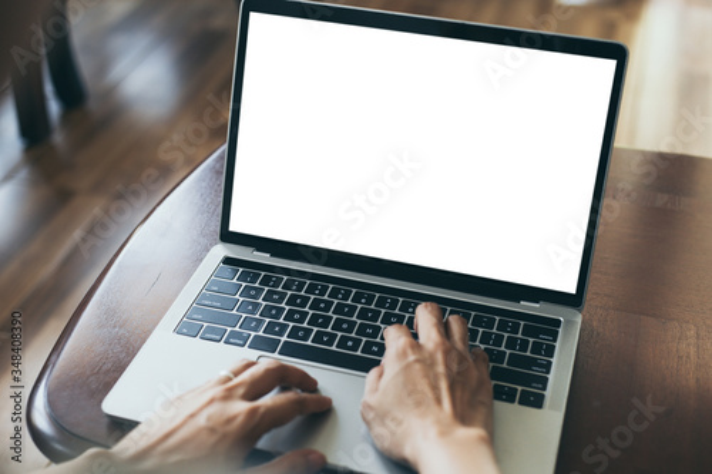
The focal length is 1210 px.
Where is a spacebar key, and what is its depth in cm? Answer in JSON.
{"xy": [328, 356], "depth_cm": 87.7}
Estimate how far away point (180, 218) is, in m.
1.037
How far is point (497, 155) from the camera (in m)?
0.911
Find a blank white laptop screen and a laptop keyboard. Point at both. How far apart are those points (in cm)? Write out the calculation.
Blank white laptop screen: pixel (420, 147), depth: about 92.8 cm
Laptop keyboard: pixel (360, 323), depth: about 90.3 cm
Difference across the image: about 14.2 cm
Depth difference = 92.8 - 90.3 = 2.5 cm
Distance = sqrt(difference across the image^2 + depth difference^2) = sqrt(14.2^2 + 2.5^2) = 14.4 cm
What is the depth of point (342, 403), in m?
0.841
